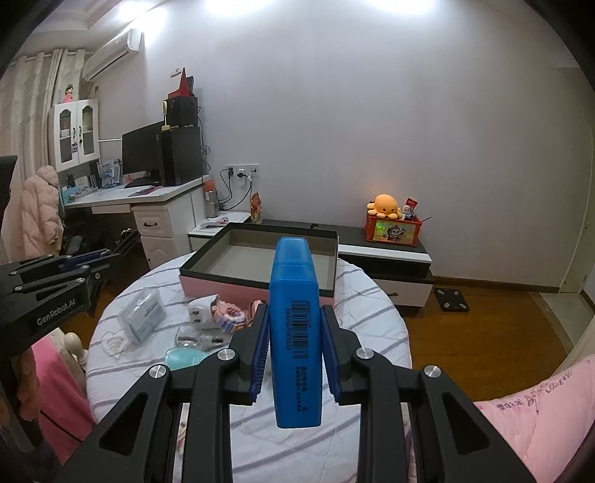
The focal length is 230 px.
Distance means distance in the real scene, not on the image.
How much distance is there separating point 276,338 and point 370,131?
1446 mm

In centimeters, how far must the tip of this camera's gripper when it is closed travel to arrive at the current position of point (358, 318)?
26.4

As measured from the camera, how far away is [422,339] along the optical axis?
111.4 cm

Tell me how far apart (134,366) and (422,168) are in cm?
162.7

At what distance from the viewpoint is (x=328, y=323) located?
0.320 feet

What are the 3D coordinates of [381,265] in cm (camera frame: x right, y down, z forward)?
(49.7, 6.1, 122.6)

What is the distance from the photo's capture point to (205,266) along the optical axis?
47.0 cm

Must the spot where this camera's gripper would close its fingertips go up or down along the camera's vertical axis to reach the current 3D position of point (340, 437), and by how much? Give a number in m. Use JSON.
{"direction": "down", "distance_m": 0.165}

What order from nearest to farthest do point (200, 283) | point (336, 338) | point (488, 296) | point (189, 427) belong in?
point (189, 427) < point (336, 338) < point (200, 283) < point (488, 296)

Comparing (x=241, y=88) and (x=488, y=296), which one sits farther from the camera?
(x=488, y=296)

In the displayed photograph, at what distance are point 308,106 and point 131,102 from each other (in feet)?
5.249

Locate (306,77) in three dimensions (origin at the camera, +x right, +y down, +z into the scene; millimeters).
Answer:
(79, -1093, 1107)

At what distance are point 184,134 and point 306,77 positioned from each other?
0.835 meters

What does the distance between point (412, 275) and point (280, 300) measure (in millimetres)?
1300

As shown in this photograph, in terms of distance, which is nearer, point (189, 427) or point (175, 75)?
point (189, 427)

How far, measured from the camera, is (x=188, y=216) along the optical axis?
4.312 feet

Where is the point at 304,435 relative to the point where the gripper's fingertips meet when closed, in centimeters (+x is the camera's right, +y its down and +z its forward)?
(1.1, 16.2, 6.5)

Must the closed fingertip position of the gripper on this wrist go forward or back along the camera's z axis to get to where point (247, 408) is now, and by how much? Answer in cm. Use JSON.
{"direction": "forward", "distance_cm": 9.4}

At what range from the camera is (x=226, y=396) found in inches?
2.49

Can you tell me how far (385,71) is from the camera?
988mm

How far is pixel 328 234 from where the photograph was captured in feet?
1.775

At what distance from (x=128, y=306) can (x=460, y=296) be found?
1910 millimetres

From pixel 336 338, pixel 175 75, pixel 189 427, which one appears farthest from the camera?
pixel 175 75

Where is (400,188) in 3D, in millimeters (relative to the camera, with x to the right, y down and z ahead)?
(695, -432, 1334)

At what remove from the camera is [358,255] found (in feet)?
3.951

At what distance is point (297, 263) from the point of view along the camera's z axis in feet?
0.395

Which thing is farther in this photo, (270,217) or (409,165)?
(270,217)
